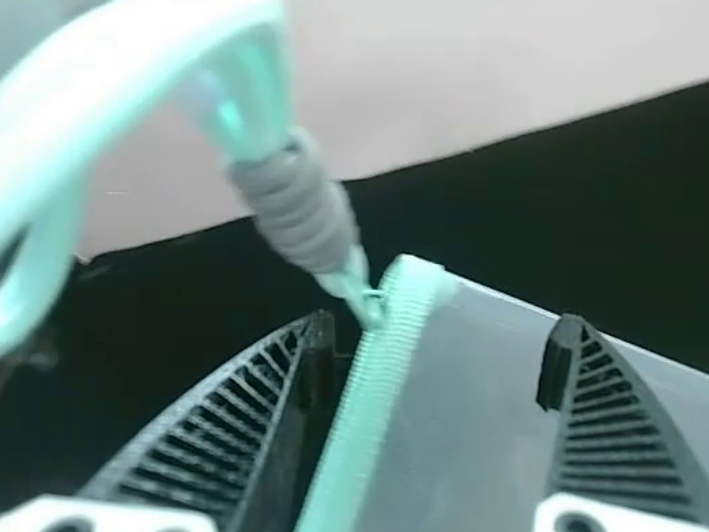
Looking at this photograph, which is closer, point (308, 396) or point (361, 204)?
point (308, 396)

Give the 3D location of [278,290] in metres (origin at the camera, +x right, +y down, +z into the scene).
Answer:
(-0.065, 0.021, 0.530)

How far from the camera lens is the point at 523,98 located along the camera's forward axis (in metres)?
0.46

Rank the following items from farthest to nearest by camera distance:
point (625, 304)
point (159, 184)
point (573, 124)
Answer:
point (159, 184), point (573, 124), point (625, 304)

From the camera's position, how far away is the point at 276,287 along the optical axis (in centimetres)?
53.4

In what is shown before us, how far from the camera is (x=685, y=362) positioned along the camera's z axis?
30.7 cm

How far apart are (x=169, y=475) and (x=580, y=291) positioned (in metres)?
0.32

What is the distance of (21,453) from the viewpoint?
0.59m

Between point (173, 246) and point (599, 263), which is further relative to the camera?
point (173, 246)

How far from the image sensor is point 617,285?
355mm

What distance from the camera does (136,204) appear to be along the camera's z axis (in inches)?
26.14

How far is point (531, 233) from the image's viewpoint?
1.360 ft

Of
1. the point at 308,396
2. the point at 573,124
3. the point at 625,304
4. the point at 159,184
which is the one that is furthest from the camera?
the point at 159,184

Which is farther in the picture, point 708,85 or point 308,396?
point 708,85

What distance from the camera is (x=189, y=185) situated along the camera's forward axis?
2.035 feet

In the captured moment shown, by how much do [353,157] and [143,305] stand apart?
10.88 inches

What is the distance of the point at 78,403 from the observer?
591mm

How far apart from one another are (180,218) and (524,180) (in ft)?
1.26

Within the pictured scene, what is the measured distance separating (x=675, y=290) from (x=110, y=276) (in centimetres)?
61.1

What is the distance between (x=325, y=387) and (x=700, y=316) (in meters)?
0.27

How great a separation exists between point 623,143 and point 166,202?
448 millimetres

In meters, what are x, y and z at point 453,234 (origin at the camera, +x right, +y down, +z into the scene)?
(0.074, -0.023, 0.456)

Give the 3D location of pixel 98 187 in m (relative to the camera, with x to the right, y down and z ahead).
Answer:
(-0.273, -0.085, 0.663)
